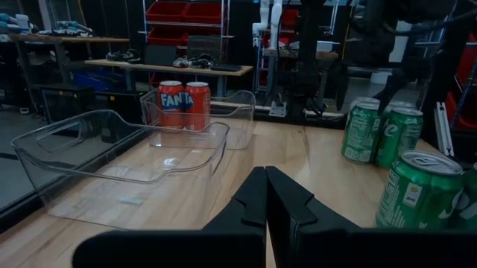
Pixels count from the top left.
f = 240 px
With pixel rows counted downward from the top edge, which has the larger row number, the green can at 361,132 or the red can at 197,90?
the green can
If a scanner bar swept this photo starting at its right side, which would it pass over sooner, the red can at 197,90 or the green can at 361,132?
the green can
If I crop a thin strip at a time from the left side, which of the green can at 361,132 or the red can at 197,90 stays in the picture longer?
the green can
